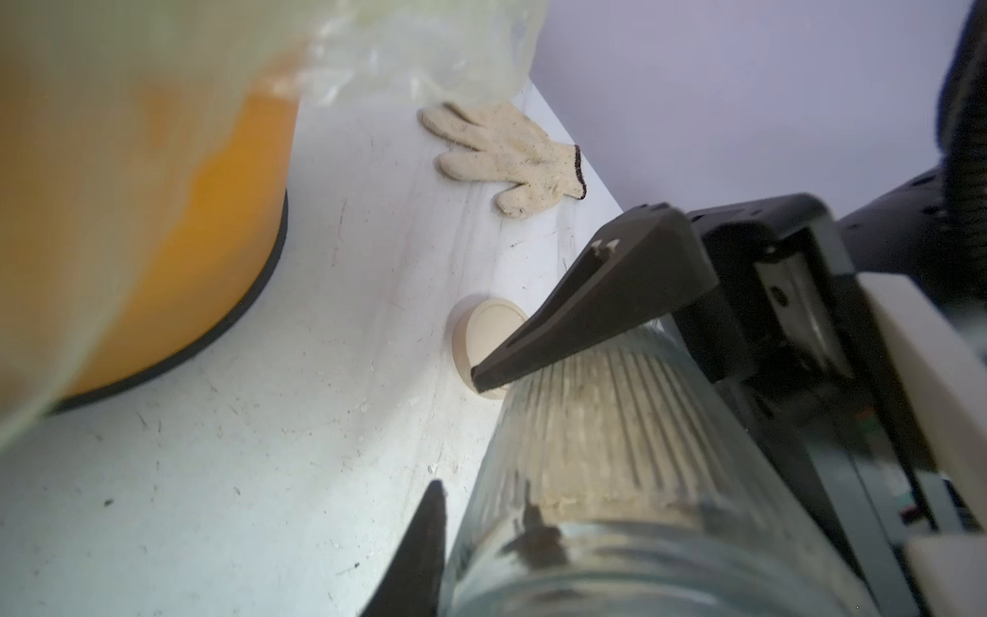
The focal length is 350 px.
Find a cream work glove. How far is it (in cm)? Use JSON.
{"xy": [518, 155], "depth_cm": 39.5}
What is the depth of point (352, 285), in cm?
25.3
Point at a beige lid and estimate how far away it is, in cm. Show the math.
Position in the image: (491, 322)
Opposite edges: (457, 369), (506, 300)
Size in pixels = √((506 − 457)² + (369 − 300)²) = 85 px
Real size ≈ 7.3 cm
Depth = focal length × real size / size in pixels = 350 × 7.3 / 85 = 30.1 cm
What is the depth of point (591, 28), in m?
0.441
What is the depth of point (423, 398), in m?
0.261
